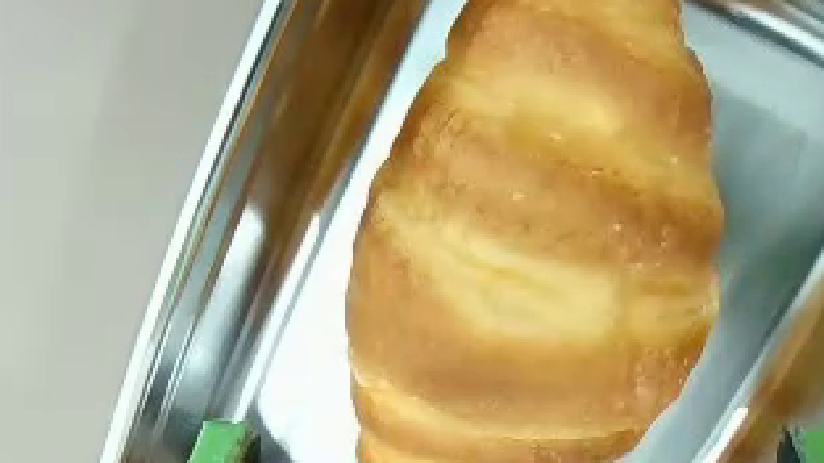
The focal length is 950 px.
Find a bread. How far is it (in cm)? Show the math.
Pixel: (533, 277)
Opposite edges: (356, 243), (717, 243)
Size in the image = 717 - 356 = 361 px
Actual size ~ 6.3 cm
Distance from the camera = focal length * actual size / size in the image = 950 * 6.3 / 361 = 16.6 cm
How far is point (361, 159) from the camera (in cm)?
19.8
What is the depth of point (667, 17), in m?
0.16
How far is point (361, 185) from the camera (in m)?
0.20
